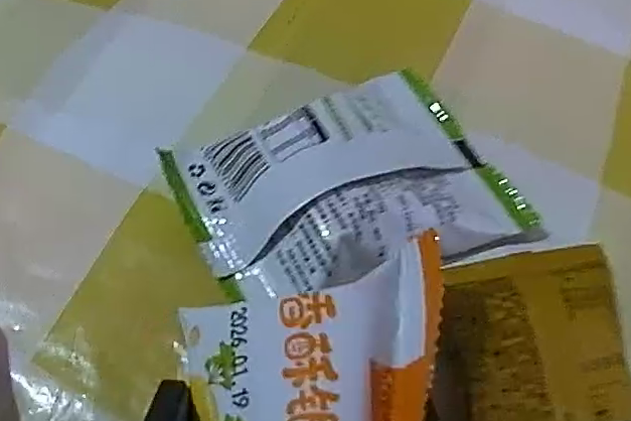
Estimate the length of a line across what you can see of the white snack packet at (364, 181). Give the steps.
Real size ~ 7.4 cm
Endpoints: (191, 228), (475, 152)
Size in the image = sqrt((475 - 191)**2 + (228 - 152)**2) = 294 px
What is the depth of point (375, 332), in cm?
9.9
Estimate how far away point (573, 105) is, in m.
0.168
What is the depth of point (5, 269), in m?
0.156
